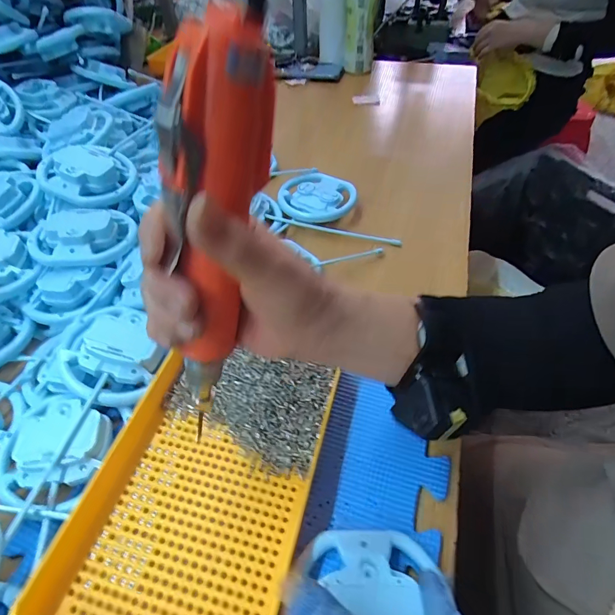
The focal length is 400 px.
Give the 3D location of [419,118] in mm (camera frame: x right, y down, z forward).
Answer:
(262, -443, 931)

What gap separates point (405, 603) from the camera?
0.761 ft

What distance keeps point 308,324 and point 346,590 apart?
0.527 feet

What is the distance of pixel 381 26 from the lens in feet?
3.971

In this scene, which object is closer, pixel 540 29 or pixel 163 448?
pixel 163 448

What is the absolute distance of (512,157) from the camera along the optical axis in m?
1.379

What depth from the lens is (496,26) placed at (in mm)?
1360

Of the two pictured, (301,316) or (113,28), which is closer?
(301,316)

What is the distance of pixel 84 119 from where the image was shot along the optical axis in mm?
539

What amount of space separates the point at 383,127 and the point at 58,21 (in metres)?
0.689

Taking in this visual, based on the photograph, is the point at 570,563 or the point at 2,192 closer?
the point at 570,563

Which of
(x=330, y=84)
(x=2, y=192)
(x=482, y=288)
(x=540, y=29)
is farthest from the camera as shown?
(x=540, y=29)

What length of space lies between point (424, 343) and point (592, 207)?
5.068 ft

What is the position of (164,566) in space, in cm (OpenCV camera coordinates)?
(-9.5, 17.2, 26.4)

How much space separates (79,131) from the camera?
0.528 m

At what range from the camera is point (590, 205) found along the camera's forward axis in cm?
141.5

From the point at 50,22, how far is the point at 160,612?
3.175ft

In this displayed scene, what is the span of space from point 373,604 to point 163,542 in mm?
144

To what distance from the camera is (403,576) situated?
0.790 feet

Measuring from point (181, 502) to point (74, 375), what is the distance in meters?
0.150

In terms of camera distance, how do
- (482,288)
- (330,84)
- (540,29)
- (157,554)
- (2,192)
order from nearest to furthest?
(157,554)
(2,192)
(482,288)
(330,84)
(540,29)

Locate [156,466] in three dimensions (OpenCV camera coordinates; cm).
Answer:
(-11.7, 12.3, 30.8)

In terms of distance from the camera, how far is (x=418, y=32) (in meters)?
1.253
